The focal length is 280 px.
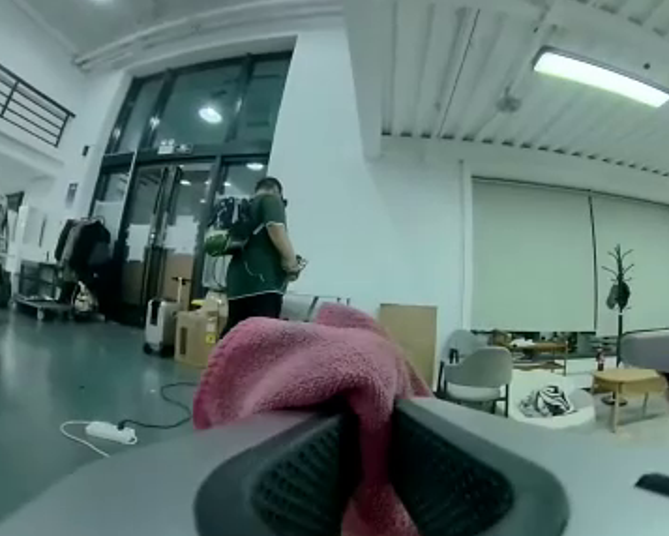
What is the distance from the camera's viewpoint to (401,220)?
307.5cm

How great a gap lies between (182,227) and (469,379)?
3.872m

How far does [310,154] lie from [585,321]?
158.62 inches

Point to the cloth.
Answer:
(308,368)

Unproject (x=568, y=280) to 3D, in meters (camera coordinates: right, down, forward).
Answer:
(2.869, 0.170, 2.840)

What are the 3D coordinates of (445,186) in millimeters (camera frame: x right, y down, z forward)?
(1264, -948, 3057)

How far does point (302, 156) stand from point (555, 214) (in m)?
3.266

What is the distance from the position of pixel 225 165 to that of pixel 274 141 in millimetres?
902

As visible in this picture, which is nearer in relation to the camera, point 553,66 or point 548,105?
point 553,66

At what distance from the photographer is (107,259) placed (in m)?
3.667

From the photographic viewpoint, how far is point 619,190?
2746mm

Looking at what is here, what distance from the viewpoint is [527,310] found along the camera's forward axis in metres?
2.865

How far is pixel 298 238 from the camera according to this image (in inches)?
125.14

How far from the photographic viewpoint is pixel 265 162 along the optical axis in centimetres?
371.9

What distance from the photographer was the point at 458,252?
2956mm

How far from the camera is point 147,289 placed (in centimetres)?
371.2

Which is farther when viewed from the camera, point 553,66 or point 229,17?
point 229,17

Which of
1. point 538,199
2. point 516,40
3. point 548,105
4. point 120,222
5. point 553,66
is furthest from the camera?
point 120,222
